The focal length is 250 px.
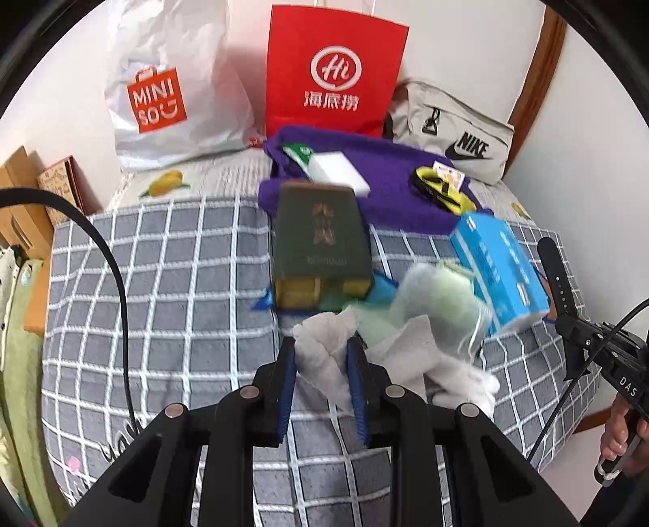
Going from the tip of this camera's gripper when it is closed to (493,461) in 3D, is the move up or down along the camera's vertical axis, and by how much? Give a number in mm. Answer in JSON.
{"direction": "down", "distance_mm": 17}

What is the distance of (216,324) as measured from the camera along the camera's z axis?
21.1 cm

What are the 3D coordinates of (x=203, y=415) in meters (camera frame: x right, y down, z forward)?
(-0.039, 0.045, 0.068)

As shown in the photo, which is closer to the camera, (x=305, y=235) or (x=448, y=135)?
(x=305, y=235)

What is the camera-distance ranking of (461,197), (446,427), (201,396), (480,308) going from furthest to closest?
(461,197) → (480,308) → (201,396) → (446,427)

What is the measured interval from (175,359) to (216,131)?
33.0 centimetres

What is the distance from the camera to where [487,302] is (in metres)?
0.248

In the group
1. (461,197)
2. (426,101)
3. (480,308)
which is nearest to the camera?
(480,308)

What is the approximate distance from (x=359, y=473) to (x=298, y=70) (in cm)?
52.4

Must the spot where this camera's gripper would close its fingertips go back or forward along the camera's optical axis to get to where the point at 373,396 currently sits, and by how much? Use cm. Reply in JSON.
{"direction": "back", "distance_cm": 5.6}

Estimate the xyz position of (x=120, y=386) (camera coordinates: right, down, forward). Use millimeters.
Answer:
(-181, 94, 156)

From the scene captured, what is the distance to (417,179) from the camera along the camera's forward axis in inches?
13.58

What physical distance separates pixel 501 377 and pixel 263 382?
0.272 metres

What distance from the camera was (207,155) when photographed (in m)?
0.359

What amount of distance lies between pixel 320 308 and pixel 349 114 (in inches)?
14.45

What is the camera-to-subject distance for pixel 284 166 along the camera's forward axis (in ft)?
0.971

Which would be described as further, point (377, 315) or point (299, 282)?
point (377, 315)

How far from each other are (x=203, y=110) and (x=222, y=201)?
0.154 metres

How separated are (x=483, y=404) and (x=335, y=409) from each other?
13.2cm

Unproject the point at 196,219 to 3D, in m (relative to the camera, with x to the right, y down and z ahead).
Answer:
(-0.146, -0.073, 0.260)

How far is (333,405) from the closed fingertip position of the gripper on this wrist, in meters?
0.088

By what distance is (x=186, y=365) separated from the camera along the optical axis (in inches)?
7.21

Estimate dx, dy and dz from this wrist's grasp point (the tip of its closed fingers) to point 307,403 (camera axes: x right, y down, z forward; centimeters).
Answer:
(-1.0, 6.3, 5.2)

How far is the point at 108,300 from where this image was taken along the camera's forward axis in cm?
19.8

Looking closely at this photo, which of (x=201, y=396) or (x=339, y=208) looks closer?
(x=201, y=396)

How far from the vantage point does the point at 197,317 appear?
0.211 metres

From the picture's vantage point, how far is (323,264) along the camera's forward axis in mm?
188
